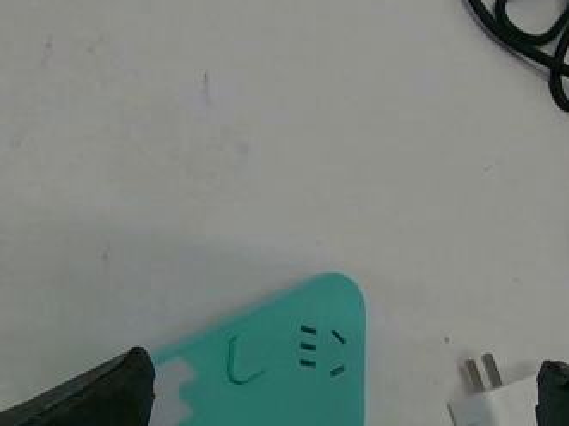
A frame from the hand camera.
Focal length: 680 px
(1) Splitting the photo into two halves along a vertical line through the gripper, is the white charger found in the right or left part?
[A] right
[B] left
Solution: A
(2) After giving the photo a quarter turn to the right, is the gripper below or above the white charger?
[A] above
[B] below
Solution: A
